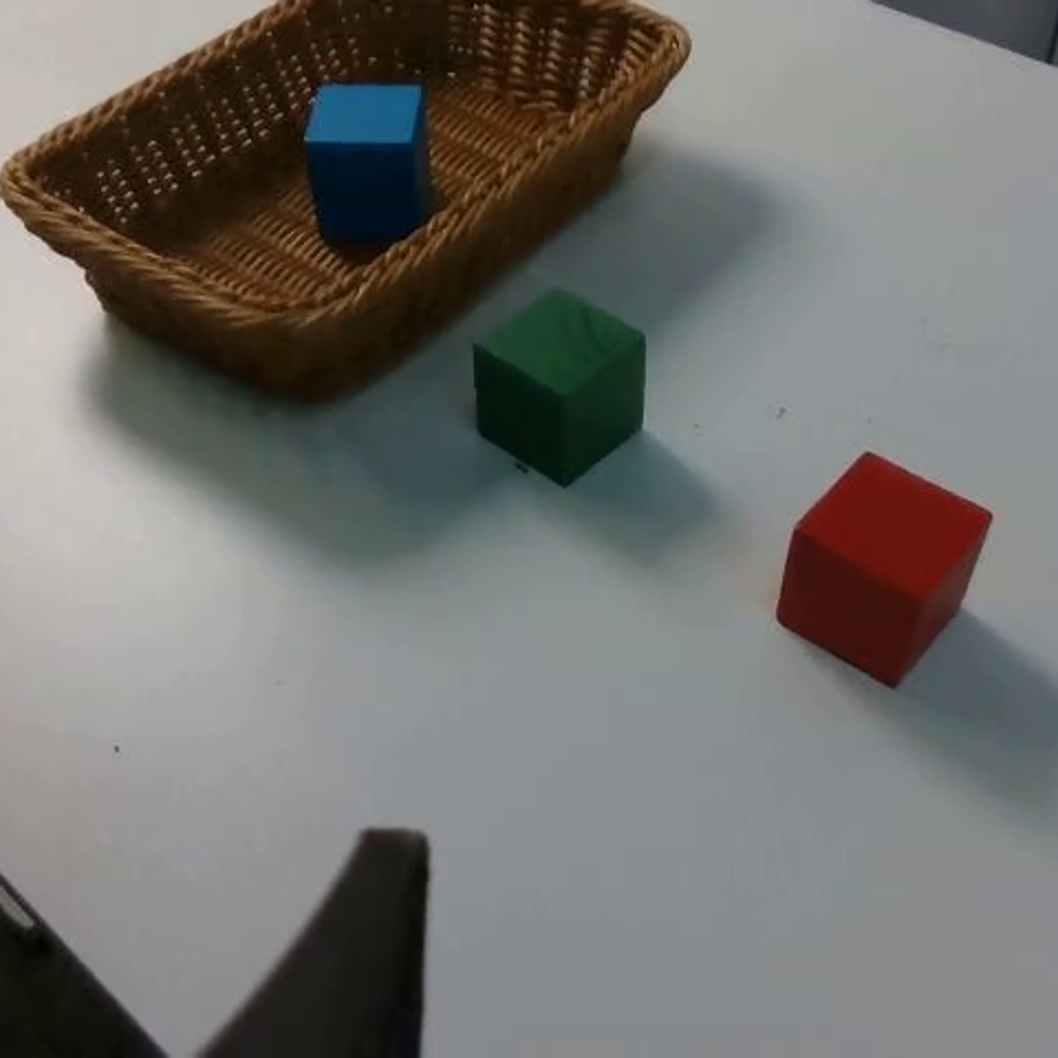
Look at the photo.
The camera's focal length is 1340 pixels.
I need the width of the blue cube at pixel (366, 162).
roughly 5.5 cm
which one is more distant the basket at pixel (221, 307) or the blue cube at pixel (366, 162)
the blue cube
